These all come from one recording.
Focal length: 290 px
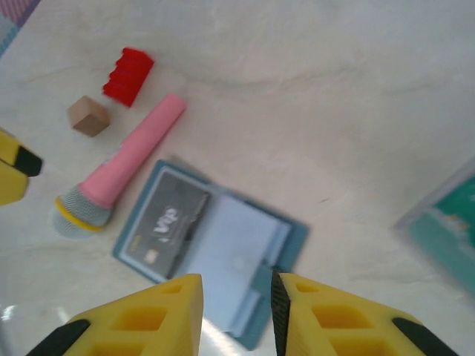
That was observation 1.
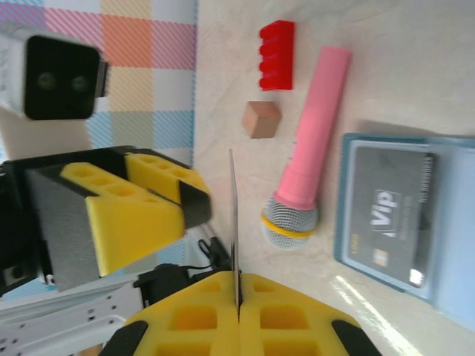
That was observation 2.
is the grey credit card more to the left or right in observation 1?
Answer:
left
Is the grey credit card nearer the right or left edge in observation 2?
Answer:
right
